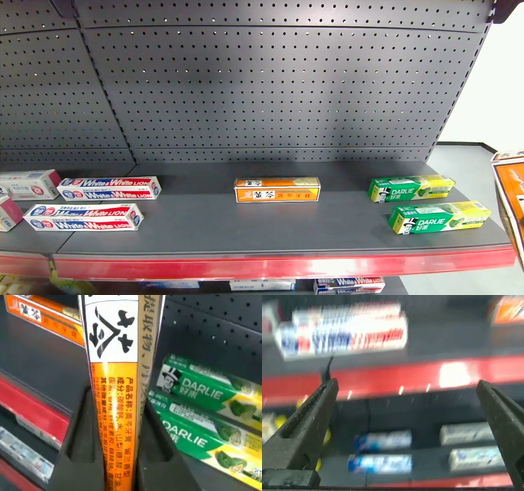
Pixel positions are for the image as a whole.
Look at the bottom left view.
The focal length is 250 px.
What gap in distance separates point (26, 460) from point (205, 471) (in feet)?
1.61

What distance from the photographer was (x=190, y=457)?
0.31 meters

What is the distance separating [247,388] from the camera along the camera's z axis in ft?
1.09

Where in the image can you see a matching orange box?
[114, 371]

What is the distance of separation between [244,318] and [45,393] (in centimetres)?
33.0

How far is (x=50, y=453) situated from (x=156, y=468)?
659 millimetres

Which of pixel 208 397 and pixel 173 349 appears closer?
pixel 208 397

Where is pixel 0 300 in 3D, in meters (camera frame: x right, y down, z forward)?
(-0.270, -0.193, 0.487)

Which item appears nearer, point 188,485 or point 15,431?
point 188,485

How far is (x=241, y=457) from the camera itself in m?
0.27

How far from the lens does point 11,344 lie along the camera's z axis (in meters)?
0.40

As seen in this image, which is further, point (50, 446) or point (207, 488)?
point (50, 446)

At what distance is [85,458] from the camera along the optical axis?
82 mm

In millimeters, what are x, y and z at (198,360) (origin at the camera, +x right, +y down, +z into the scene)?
(109, -54, 432)

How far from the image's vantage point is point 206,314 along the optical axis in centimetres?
44.5

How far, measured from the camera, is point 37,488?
61.9cm

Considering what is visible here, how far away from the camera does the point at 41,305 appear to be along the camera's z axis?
41.0 cm

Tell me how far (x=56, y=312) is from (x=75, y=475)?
382 mm
